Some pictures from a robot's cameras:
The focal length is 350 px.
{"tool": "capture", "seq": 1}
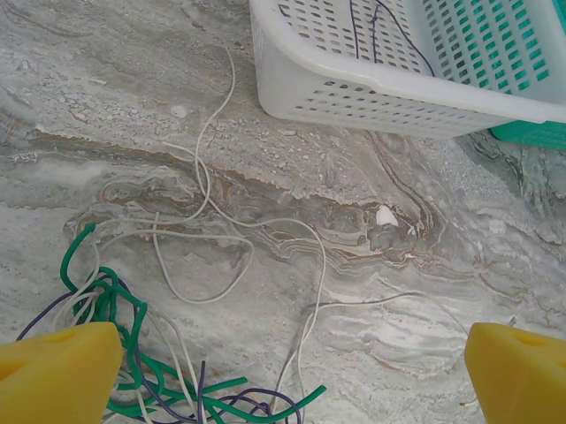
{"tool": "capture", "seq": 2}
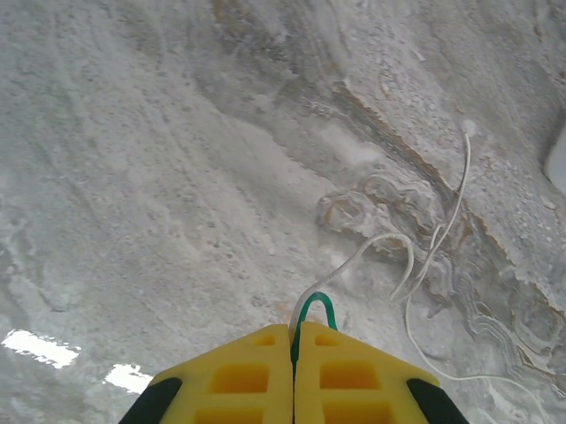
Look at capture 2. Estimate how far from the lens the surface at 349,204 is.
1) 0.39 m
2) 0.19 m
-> 2
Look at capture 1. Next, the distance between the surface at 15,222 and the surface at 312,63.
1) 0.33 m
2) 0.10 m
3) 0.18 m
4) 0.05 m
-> 3
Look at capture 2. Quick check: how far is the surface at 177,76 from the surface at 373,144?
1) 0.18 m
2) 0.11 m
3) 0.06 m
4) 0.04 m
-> 2
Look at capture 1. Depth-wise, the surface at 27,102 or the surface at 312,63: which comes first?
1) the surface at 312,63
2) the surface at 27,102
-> 1
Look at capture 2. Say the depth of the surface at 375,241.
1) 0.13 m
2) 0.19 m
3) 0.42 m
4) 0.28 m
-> 2
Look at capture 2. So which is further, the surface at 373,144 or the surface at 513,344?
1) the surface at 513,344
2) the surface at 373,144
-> 1
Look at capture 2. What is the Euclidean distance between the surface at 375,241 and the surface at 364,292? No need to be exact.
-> 0.03 m
